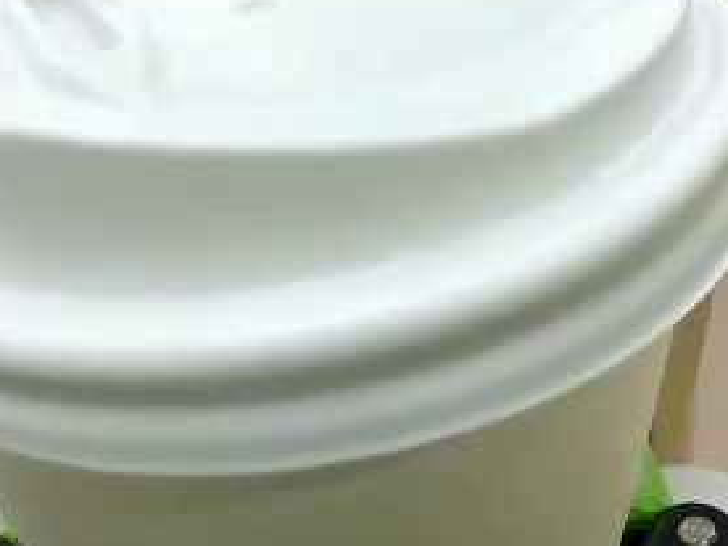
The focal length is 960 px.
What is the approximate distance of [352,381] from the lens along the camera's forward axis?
68 mm

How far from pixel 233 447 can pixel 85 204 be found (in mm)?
21

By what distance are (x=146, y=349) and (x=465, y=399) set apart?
0.92 inches

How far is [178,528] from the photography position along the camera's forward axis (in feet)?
0.267

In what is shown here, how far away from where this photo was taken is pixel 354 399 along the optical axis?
0.069 m

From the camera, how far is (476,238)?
70mm

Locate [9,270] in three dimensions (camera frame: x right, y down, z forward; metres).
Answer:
(-0.028, 0.000, 0.072)

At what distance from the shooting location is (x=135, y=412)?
0.225 ft

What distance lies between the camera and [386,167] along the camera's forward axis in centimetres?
6.7

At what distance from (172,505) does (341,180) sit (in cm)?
3.2

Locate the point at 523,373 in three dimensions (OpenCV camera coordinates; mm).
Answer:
(12, 8, 71)

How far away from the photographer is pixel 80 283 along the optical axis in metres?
0.070

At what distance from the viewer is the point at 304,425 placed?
68 mm

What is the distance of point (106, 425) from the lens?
69 millimetres

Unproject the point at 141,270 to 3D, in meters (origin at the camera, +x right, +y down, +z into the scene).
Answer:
(-0.016, 0.000, 0.069)
